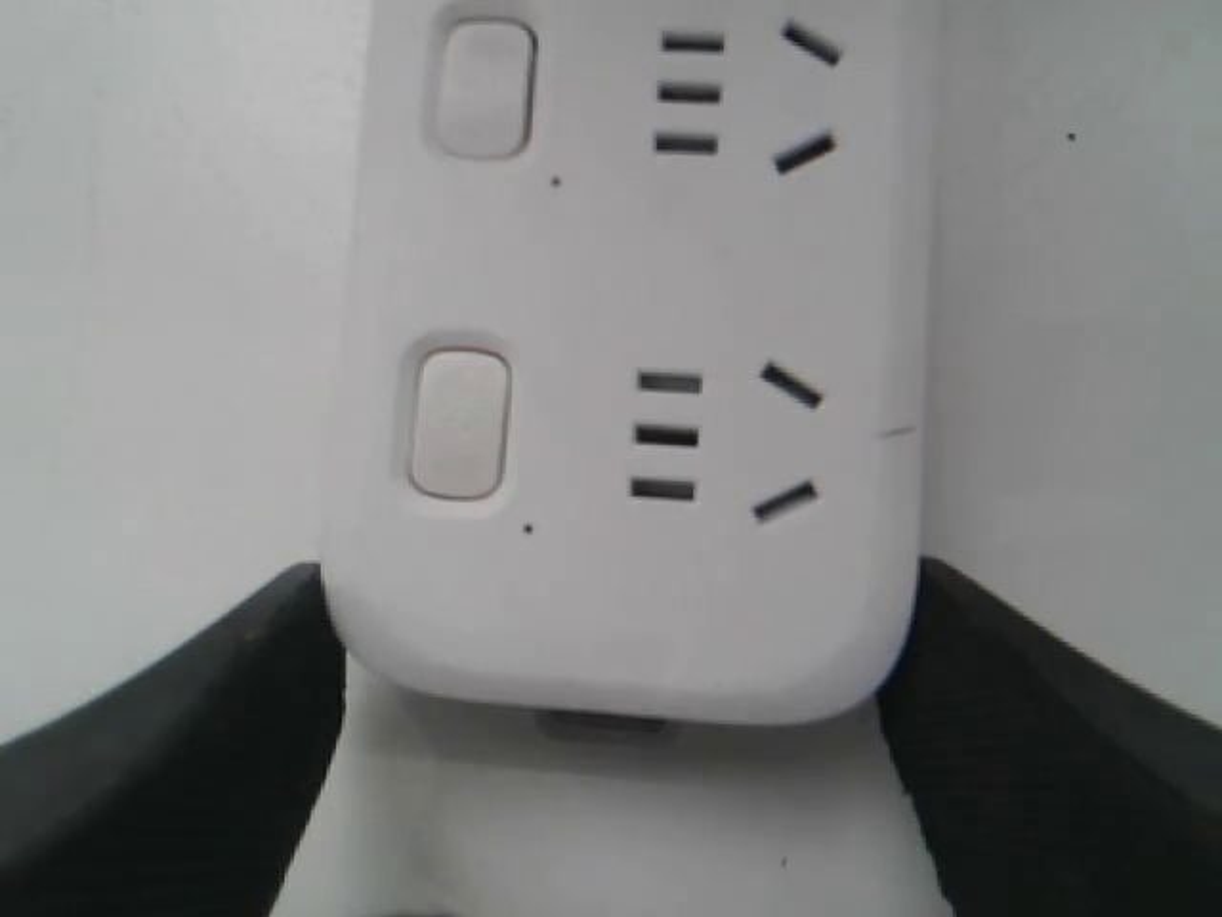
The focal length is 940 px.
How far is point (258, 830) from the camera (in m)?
0.09
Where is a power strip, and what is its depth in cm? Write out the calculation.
Location: (611, 575)
Edge pixels: (349, 346), (926, 365)
Size in the image = √((926 − 349)² + (365 − 346)²) = 577 px
Physical size ≈ 6.9 cm
Distance = focal length × physical size ÷ size in the image = 940 × 6.9 ÷ 577 = 11.2 cm
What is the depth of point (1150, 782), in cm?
6.8
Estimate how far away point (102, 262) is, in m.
0.15
